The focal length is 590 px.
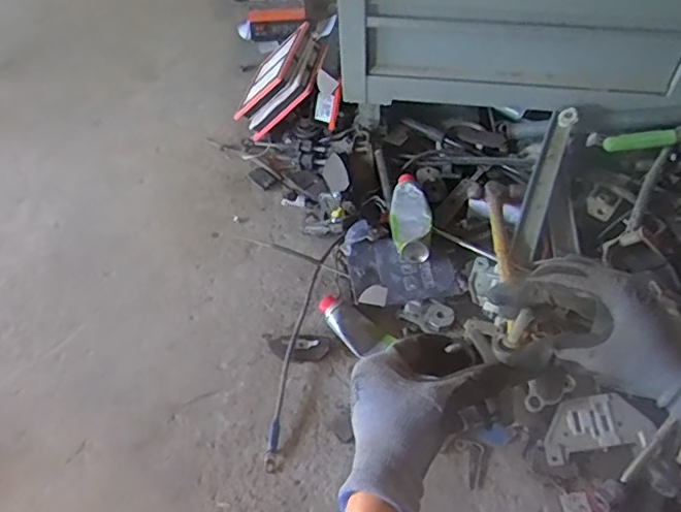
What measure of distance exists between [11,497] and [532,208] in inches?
39.53

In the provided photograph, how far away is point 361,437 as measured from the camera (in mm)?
400

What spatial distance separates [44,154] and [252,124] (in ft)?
1.61

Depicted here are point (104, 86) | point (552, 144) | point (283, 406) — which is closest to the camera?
point (283, 406)

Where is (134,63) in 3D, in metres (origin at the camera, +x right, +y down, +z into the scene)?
(-0.542, -0.507, 1.566)

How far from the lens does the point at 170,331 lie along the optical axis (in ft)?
3.61

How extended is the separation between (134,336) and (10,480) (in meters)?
0.30

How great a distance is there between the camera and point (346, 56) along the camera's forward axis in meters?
1.17

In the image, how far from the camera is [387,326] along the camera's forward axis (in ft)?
3.52

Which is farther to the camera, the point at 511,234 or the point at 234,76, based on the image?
the point at 234,76

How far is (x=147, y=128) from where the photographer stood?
1.49 meters

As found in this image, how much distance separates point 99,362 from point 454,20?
0.90 m

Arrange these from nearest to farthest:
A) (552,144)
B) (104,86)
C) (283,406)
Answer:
1. (283,406)
2. (552,144)
3. (104,86)

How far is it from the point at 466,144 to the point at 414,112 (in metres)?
0.13

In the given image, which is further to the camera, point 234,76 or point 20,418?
point 234,76

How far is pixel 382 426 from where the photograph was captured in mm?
396

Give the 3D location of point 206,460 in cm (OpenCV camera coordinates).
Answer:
(-21.6, 33.1, 96.2)

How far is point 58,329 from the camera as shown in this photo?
3.643 ft

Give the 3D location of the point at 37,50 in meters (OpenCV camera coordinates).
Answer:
(-0.817, -0.555, 1.604)

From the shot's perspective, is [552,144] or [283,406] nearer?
[283,406]

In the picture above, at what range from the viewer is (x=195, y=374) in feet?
3.44

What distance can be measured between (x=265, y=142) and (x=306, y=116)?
0.393 ft

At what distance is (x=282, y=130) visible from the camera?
1.33 m
